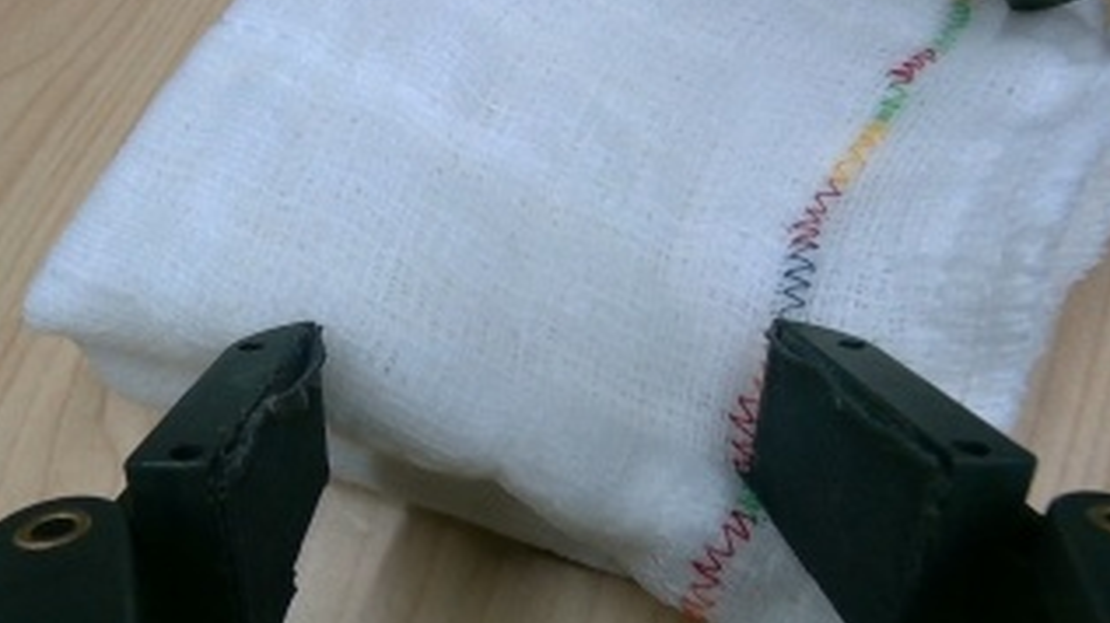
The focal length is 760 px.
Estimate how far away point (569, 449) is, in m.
0.099
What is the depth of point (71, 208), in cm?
15.2
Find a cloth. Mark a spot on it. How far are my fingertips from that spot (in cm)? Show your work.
Where the fingertips would meet: at (562, 442), depth ≈ 11.2 cm
Cloth: at (533, 176), depth ≈ 10.6 cm
Forward = object depth - fingertip depth = 10.6 - 11.2 = -0.6 cm
Right of the fingertips ≈ -0.5 cm
Down from the fingertips ≈ -3.8 cm
Straight-line distance = √(forward² + right² + down²) = √((-0.6)² + (-0.5)² + (-3.8)²) = 3.9 cm
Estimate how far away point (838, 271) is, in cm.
9.2
